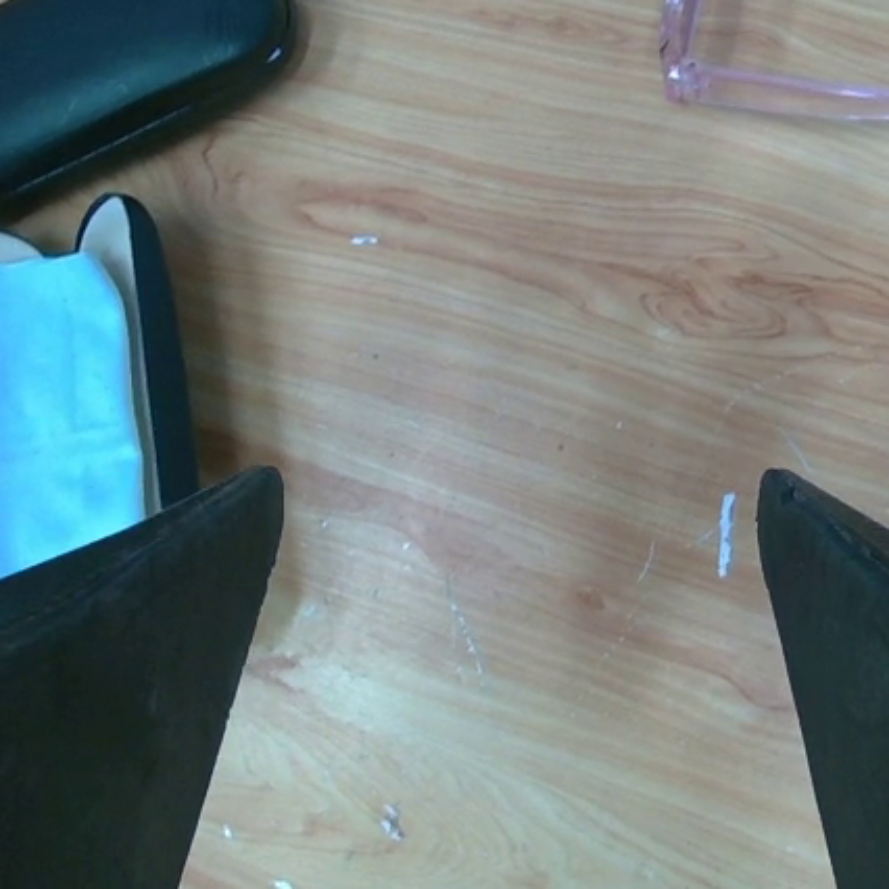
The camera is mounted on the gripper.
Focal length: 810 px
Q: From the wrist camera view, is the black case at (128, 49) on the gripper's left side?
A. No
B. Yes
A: B. Yes
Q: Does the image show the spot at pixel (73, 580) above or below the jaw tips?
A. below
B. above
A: A. below
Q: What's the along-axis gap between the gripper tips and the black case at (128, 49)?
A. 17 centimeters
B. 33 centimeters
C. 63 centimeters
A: A. 17 centimeters
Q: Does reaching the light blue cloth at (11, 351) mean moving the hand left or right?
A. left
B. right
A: A. left
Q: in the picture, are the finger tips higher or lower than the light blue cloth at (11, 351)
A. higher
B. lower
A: B. lower
